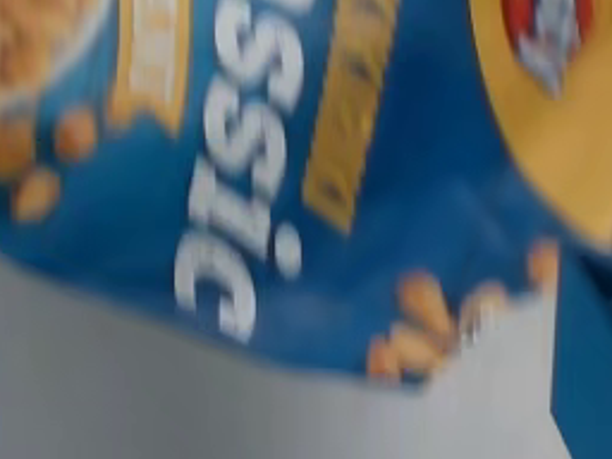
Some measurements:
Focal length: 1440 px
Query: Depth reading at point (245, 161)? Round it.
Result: approximately 30cm
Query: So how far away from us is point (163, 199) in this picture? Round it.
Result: approximately 31cm
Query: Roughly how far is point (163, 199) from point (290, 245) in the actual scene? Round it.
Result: approximately 3cm
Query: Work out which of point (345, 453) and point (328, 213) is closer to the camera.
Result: point (328, 213)
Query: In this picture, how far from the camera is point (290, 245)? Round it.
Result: approximately 30cm
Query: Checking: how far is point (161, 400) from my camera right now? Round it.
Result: approximately 34cm
